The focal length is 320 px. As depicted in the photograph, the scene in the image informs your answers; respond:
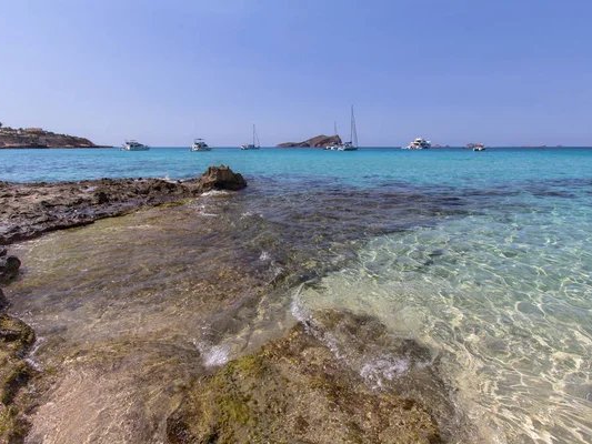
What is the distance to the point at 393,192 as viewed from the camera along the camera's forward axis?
65.4 feet

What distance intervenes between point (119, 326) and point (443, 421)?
4700 millimetres

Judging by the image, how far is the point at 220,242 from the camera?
9728mm

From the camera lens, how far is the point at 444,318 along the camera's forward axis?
17.9 feet

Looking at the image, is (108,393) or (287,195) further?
(287,195)

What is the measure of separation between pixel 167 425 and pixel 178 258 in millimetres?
5422

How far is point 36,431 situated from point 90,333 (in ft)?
6.08

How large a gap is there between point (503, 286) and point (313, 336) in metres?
4.40

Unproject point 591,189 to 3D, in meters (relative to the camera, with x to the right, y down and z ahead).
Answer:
(19.20, -2.12, 20.20)

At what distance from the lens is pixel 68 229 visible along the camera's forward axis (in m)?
11.0

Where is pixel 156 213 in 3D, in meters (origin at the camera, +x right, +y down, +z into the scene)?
(-5.98, -0.35, 13.75)

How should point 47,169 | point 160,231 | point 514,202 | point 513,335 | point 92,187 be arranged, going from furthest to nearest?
point 47,169 > point 92,187 > point 514,202 > point 160,231 > point 513,335

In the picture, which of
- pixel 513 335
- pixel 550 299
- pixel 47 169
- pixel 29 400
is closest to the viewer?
pixel 29 400

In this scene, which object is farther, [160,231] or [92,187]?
[92,187]

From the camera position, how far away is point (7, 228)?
34.4ft

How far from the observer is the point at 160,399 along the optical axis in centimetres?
356

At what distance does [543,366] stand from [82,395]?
5794mm

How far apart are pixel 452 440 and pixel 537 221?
11517 millimetres

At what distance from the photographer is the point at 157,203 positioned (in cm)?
1584

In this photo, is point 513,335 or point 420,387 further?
point 513,335

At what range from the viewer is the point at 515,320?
535 centimetres

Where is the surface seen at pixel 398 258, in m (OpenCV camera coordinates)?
(2.69, 0.95, 8.28)

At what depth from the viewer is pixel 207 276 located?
7075 millimetres
